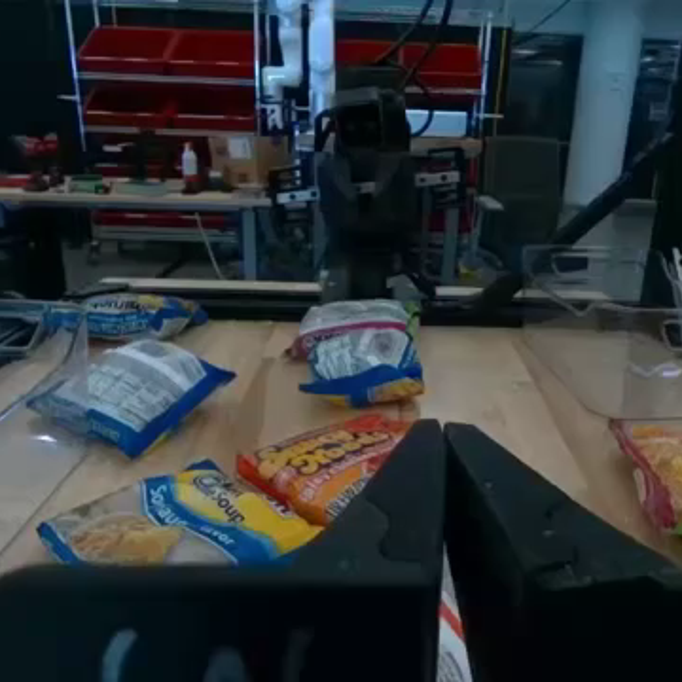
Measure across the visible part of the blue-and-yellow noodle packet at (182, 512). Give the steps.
True size ≈ 13.3 cm
Edge pixels: (67, 512), (292, 512)
Size in pixels = 292 - 67 = 225 px
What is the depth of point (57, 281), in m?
3.006
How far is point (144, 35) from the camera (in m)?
4.120
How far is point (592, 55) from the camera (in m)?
4.659
